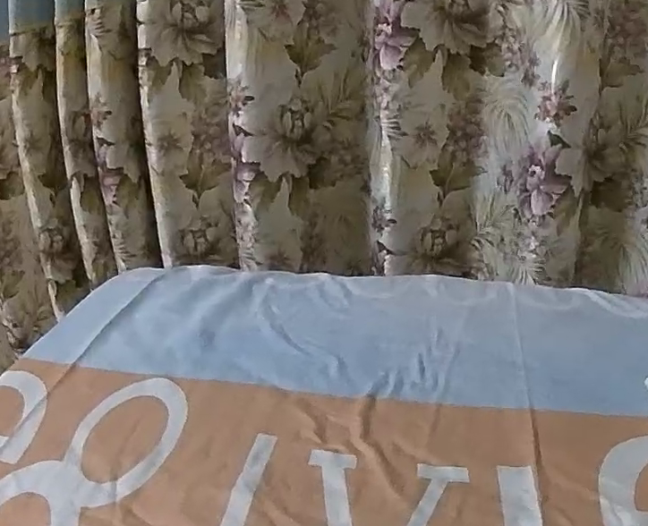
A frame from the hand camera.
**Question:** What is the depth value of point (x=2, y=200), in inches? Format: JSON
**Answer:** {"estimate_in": 37.6}

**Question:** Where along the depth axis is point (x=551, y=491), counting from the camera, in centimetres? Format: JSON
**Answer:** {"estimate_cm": 32.1}

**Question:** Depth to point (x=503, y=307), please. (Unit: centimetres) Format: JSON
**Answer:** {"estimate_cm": 57.1}

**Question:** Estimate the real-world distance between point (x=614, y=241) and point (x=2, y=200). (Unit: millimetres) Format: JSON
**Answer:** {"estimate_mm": 1108}

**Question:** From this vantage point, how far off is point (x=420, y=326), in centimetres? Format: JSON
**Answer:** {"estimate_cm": 54.1}

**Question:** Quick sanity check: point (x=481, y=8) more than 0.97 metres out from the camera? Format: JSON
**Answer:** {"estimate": false}

